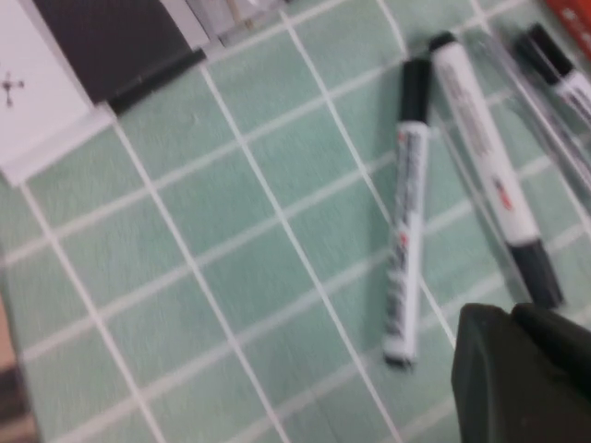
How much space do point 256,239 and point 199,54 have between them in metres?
0.087

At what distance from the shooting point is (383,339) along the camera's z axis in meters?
0.260

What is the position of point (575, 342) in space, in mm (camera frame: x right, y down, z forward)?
(47, 19, 93)

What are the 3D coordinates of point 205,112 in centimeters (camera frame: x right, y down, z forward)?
(-3.8, -5.3, 25.5)

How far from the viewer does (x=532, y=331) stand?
98mm

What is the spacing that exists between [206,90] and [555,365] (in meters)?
0.204

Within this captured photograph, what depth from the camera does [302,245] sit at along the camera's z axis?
0.258m

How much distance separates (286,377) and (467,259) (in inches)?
4.06

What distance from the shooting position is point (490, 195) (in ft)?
0.886

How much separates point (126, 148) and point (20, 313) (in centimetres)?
8.2

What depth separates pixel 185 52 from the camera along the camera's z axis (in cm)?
24.8

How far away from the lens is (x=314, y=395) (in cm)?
25.5

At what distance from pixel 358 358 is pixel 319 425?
1.37 inches

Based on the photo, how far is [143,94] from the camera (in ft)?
0.813

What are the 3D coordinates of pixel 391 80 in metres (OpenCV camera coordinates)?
(0.049, -0.072, 0.271)

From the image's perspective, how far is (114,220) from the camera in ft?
0.801

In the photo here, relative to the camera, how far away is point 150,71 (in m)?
0.244
